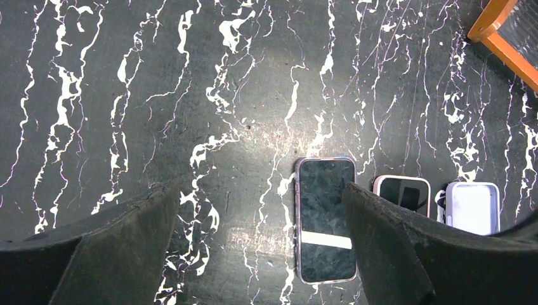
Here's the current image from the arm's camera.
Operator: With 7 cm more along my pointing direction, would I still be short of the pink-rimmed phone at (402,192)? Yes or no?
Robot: yes
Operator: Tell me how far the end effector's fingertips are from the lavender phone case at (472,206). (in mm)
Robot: 361 mm
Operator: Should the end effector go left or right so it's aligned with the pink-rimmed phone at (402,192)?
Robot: right
